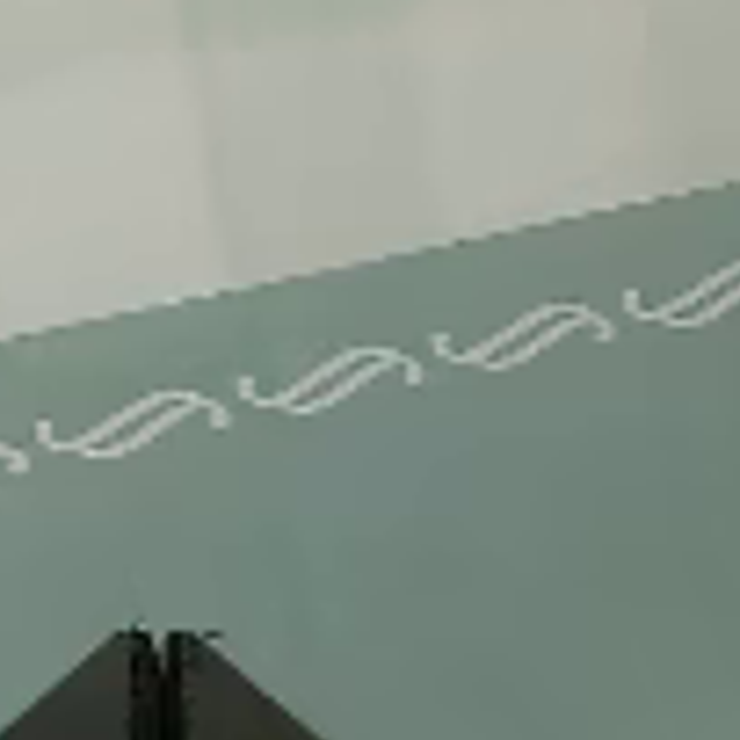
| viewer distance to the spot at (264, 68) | 291 mm |
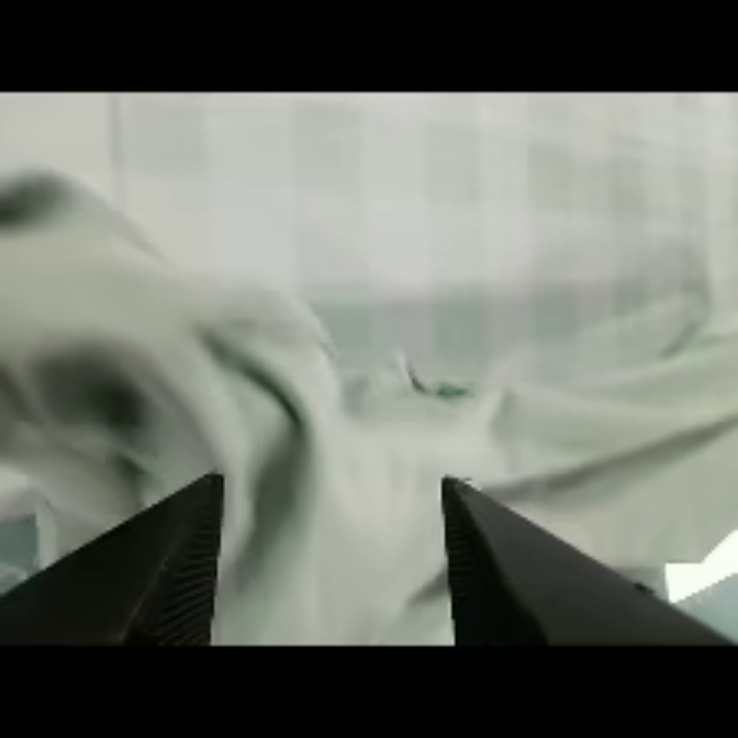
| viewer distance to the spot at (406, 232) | 373 mm |
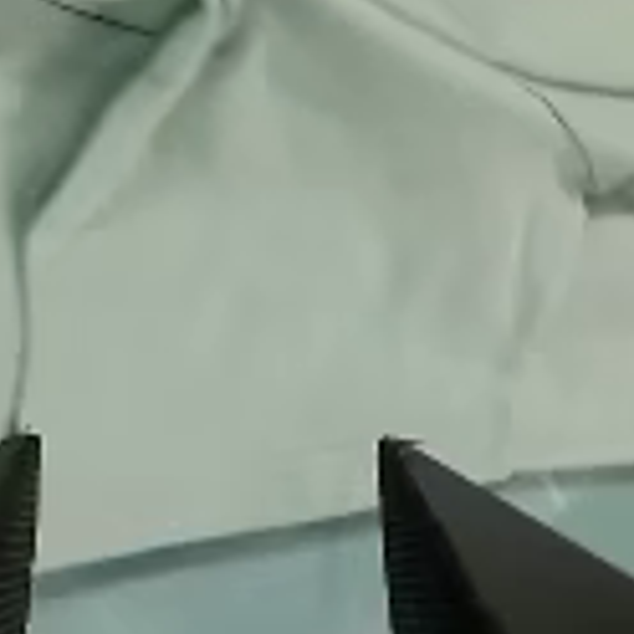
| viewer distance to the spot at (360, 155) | 363 mm |
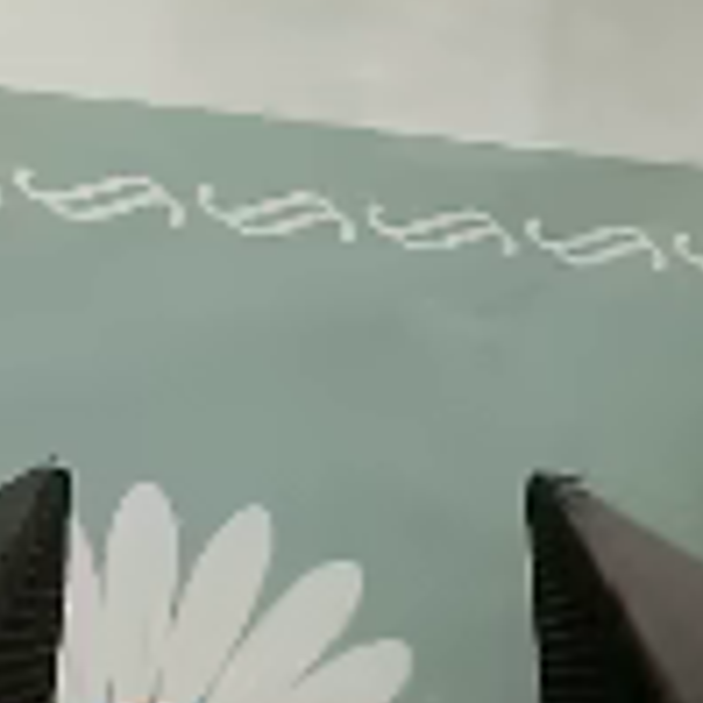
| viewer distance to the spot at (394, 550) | 336 mm |
